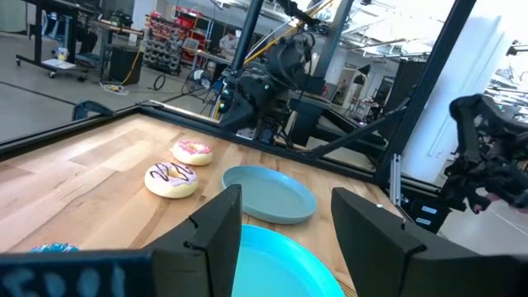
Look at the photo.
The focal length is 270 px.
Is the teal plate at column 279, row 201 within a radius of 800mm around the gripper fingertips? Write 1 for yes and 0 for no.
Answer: 1
